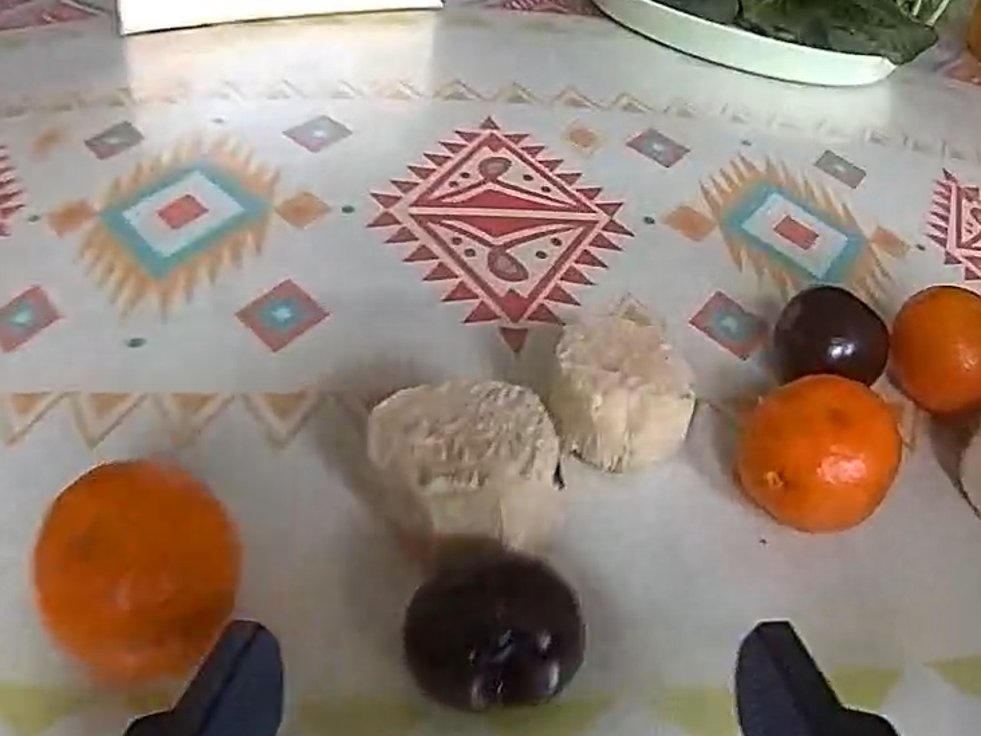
Query: Hooking the dark reddish fruit at (822, 333) and towing it leftward across the picture would take it which way, toward the centre or away from the centre?
Result: Toward the centre
Query: If the arm picks up objects in order from the left of the image to the right, which does it grab first, the dark reddish fruit at (822, 333) or the dark round plum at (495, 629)?
Result: The dark round plum
Query: If a wiper moved rightward across the whole photo, which would it pass later, the orange at (137, 551) or the dark round plum?
Result: The dark round plum
Query: Compared with panning left, does panning the camera right carry more or less chance of the orange at (137, 551) blocking the middle of the view?
Result: Less
